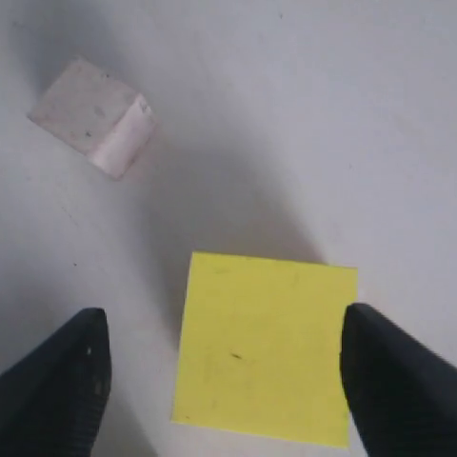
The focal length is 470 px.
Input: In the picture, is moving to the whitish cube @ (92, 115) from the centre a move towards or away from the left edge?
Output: towards
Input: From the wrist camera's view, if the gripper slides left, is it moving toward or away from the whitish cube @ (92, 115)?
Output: toward
